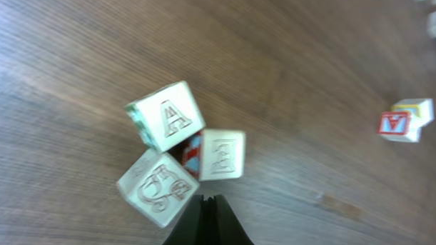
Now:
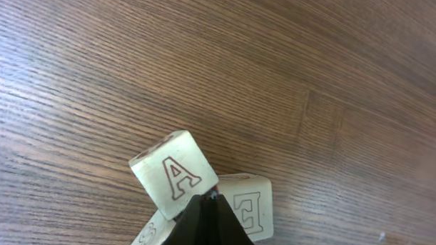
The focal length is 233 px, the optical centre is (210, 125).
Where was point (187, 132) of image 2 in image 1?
[185, 82]
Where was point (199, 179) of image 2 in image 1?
[190, 122]
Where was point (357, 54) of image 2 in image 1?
[323, 45]
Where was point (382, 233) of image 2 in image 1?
[321, 193]
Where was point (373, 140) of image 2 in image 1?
[325, 118]
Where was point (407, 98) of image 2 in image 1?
[355, 88]
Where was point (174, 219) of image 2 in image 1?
[167, 151]
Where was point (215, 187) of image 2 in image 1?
[201, 131]
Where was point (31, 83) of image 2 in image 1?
[42, 19]
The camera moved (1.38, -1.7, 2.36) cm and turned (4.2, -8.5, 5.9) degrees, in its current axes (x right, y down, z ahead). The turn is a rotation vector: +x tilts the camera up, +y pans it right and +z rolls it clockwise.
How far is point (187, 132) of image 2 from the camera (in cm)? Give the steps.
Match in image 1: (185, 82)
Lens distortion: small
Corrected for the turn = (185, 82) rotated by (-4.2, 8.5, -5.9) degrees = (216, 101)
Disparity in y = 101 - 132 = -31 px
Pixels from centre = 101 - 125 = -24 px
Depth = (focal length * move down - pixels from centre * move ahead) / disparity = (233 * (-1.7) - (-24) * 2.36) / (-31) = (-396.1 - (-56.64)) / (-31) = -339.46 / (-31) = 11.0 cm
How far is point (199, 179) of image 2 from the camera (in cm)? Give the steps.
Match in image 1: (190, 122)
Lens distortion: small
Corrected for the turn = (190, 122) rotated by (-4.2, 8.5, -5.9) degrees = (225, 139)
Disparity in y = 139 - 179 = -40 px
Pixels from centre = 139 - 125 = 14 px
Depth = (focal length * move down - pixels from centre * move ahead) / disparity = (233 * (-1.7) - 14 * 2.36) / (-40) = (-396.1 - 33.04) / (-40) = -429.14 / (-40) = 10.7 cm
